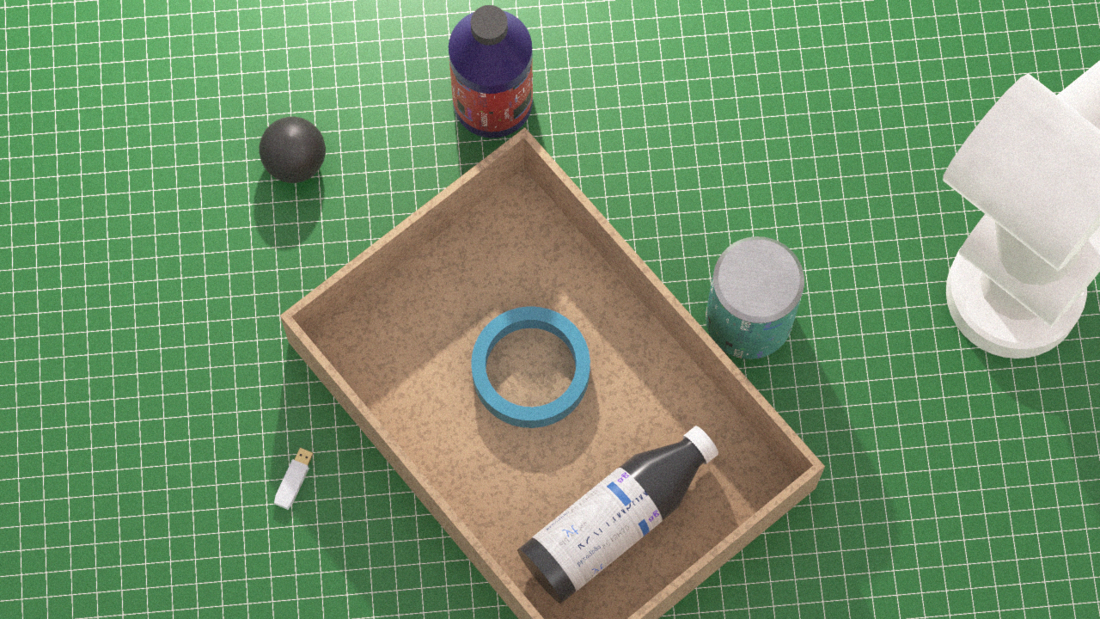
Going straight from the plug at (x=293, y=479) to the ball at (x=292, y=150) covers 0.28 m.
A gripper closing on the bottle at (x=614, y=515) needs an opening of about 0.06 m.
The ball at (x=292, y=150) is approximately 0.06 m in width.
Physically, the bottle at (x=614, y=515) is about 0.18 m in length.
